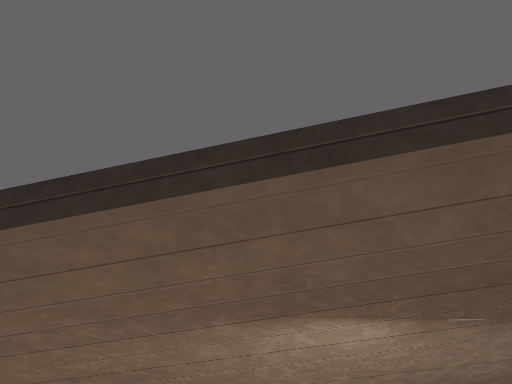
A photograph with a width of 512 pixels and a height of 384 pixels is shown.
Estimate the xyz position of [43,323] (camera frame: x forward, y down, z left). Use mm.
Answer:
(1260, 426, 689)

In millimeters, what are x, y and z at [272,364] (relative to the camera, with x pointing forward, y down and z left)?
(1629, 723, -69)

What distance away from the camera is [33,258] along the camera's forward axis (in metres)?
0.994

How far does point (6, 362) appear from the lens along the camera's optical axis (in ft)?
4.858

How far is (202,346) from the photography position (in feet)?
4.779

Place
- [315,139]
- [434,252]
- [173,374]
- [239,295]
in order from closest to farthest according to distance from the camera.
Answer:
[315,139] < [434,252] < [239,295] < [173,374]

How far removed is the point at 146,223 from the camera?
2.994 ft

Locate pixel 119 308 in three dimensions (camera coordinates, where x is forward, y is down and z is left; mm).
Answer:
(1210, 363, 425)

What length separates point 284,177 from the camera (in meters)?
0.822

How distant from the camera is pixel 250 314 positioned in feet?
4.206

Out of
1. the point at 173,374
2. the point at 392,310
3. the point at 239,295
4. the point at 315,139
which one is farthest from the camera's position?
the point at 173,374

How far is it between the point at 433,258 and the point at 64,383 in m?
1.586

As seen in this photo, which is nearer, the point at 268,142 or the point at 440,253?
the point at 268,142

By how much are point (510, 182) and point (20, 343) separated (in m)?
1.579

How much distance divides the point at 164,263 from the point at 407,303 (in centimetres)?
79.9

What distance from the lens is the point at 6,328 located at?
4.178 ft

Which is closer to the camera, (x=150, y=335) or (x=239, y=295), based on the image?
(x=239, y=295)

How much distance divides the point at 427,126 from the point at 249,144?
39.1cm

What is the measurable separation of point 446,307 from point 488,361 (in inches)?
26.60

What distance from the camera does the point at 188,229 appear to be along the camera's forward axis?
0.937 metres

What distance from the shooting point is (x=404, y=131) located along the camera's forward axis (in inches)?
32.71

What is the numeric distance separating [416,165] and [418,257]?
370mm

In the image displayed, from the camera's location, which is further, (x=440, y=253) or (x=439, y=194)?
(x=440, y=253)
